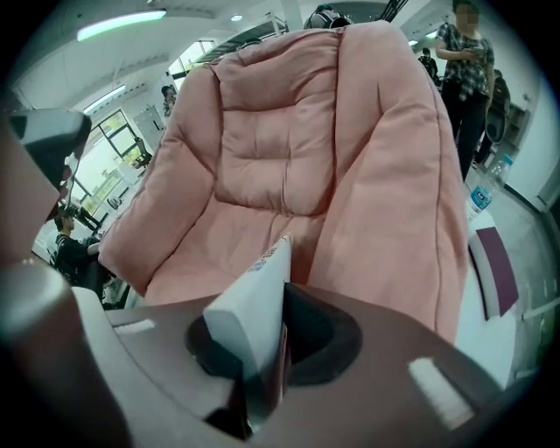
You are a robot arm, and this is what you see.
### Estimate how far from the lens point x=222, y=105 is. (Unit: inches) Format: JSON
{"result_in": 12.4}

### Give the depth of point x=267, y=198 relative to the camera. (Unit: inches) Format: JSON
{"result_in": 13.9}

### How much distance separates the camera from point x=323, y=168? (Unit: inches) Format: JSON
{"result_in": 10.4}

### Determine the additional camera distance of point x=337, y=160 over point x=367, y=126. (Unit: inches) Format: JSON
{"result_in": 3.5}

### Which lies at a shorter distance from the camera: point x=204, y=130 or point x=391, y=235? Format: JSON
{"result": "point x=391, y=235"}

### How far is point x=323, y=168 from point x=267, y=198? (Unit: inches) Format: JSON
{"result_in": 6.4}

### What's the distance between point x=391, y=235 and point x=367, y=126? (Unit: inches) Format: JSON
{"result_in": 7.0}

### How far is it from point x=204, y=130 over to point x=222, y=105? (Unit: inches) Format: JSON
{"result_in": 3.9}

